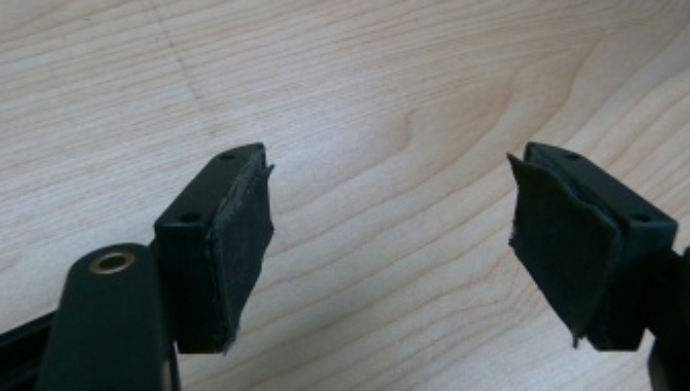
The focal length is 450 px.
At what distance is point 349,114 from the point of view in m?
0.164

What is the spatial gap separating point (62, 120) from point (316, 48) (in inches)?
3.58

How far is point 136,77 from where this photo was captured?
156 mm

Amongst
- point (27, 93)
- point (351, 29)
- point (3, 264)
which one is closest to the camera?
point (3, 264)

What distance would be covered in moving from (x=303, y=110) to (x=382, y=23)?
0.057 meters

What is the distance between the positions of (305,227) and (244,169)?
0.173ft

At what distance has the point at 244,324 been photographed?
12.8 cm

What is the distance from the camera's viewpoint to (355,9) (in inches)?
7.36

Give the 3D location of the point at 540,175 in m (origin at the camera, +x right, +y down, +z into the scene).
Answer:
(0.041, -0.004, 0.092)

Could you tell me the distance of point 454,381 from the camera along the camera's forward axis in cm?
13.0

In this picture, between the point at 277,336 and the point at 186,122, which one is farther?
the point at 186,122

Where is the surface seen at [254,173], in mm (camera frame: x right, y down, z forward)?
(-19, -5, 96)

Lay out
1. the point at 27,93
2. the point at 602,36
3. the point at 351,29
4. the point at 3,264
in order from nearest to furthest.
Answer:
the point at 3,264
the point at 27,93
the point at 351,29
the point at 602,36

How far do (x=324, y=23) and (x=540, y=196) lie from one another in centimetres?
12.3

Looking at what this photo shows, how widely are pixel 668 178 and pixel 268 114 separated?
0.528ft

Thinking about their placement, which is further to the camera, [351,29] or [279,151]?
[351,29]

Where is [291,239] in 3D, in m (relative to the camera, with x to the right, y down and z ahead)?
(-0.017, 0.014, 0.141)

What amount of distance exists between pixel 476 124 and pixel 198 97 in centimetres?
10.4

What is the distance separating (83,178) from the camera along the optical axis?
0.139m

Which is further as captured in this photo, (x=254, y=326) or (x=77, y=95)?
(x=77, y=95)

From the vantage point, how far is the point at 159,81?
15.7 centimetres

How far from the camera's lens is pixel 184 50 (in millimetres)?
164

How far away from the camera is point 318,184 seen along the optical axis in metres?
0.150
